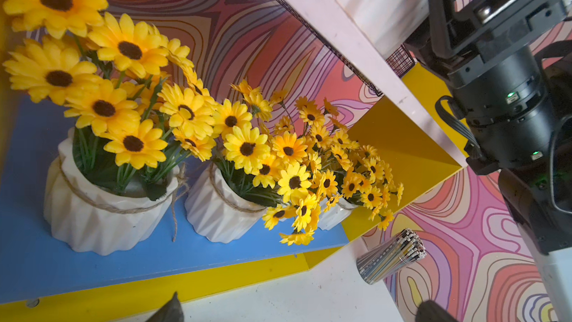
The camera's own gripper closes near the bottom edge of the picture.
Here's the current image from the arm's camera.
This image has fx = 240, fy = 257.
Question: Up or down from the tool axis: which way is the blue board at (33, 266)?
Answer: Down

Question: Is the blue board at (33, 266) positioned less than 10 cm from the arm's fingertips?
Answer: No

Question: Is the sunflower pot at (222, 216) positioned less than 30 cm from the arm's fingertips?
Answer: Yes

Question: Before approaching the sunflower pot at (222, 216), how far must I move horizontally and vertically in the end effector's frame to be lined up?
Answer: 8.5 cm left; 6.8 cm down

